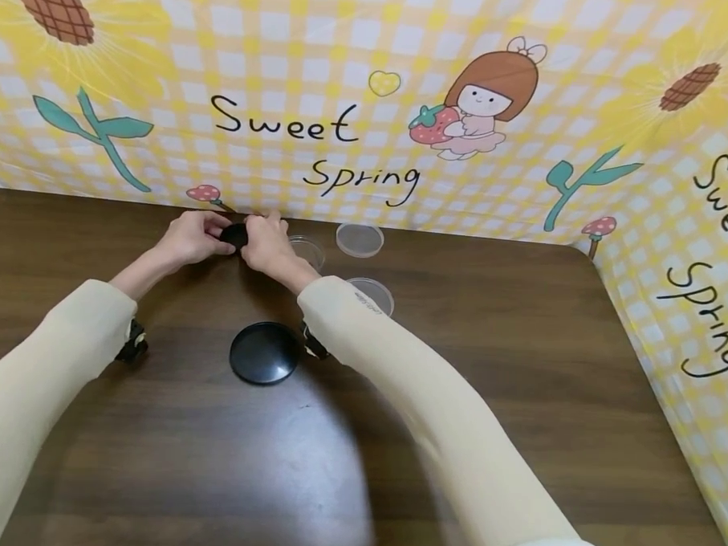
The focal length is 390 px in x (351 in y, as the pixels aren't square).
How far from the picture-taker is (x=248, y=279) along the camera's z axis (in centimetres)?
53.5

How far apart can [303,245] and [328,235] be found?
0.054m

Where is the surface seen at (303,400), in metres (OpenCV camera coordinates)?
(-0.073, 0.168, 0.461)

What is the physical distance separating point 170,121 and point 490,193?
42.6 cm

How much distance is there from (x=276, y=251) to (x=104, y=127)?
0.258 metres

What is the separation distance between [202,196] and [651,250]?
653 millimetres

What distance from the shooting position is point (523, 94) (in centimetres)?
42.8

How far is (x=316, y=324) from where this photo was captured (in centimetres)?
38.5

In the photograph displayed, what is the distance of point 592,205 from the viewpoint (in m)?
0.629

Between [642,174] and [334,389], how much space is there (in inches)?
21.09

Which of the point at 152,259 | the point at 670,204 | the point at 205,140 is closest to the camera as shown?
the point at 152,259

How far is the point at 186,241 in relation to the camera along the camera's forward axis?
44.1 centimetres

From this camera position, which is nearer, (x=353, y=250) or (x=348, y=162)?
(x=348, y=162)

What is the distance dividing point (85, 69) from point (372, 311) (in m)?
0.381

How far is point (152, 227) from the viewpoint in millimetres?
563

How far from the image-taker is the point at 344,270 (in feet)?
1.909

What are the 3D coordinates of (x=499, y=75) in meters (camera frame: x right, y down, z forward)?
(0.136, -0.222, 0.410)

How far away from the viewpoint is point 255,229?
18.76 inches

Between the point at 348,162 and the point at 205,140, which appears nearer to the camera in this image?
the point at 205,140

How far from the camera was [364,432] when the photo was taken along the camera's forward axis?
0.454 m

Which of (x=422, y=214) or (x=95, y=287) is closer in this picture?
(x=95, y=287)

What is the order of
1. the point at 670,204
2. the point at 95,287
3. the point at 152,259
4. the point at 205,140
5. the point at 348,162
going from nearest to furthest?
1. the point at 95,287
2. the point at 152,259
3. the point at 205,140
4. the point at 348,162
5. the point at 670,204

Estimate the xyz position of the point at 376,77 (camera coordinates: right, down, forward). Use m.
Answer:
(0.011, -0.212, 0.388)
